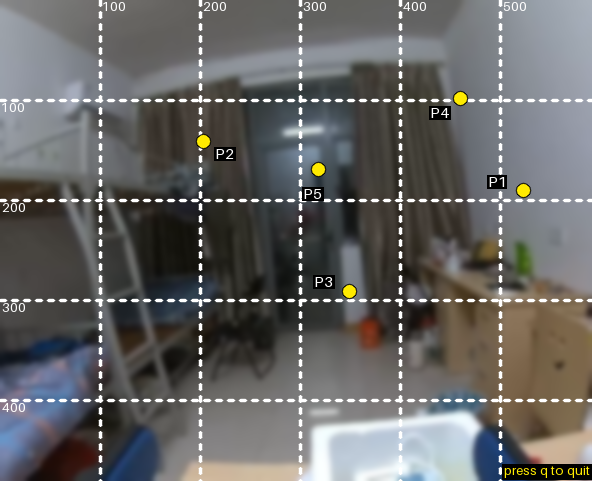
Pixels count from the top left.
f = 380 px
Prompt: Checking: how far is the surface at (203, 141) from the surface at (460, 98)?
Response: 2.54 m

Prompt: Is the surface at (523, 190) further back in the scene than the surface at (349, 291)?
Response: No

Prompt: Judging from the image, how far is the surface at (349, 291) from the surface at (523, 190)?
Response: 2.03 m

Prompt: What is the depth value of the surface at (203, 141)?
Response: 3.72 m

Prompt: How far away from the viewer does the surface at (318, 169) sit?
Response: 3.80 m

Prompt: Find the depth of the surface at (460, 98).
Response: 3.20 m

